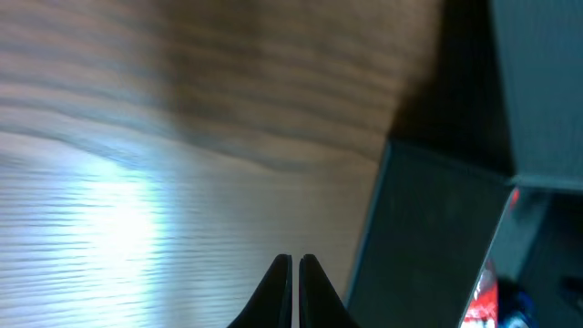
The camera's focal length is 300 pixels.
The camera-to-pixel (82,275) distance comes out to 6.0 inches.
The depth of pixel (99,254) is 6.0 inches.
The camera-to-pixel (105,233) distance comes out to 5.9 inches.
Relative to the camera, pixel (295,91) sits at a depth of 6.3 inches.
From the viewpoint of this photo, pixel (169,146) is 5.8 inches away.
